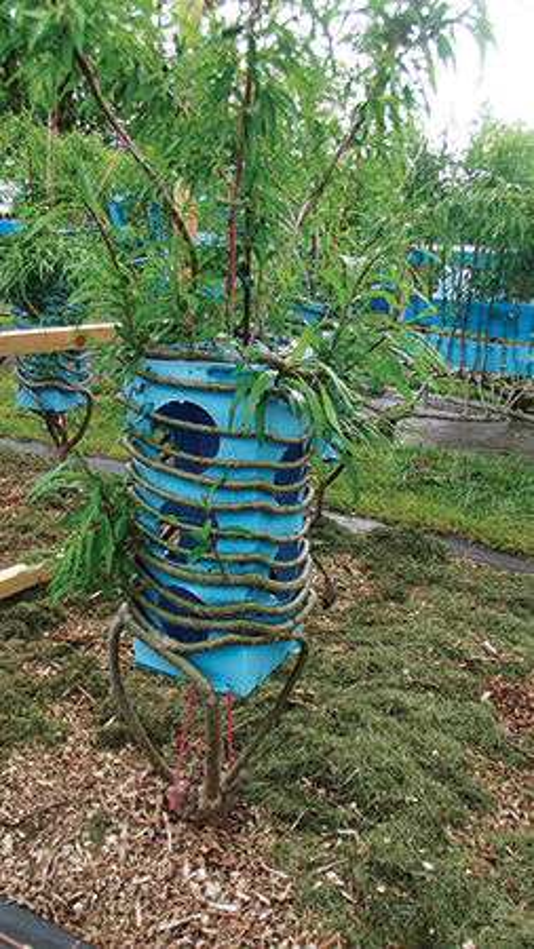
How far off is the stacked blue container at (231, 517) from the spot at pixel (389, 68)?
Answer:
0.63 metres
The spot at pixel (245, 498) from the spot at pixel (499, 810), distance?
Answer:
0.81 metres
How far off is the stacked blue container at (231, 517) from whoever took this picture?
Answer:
1.31 metres
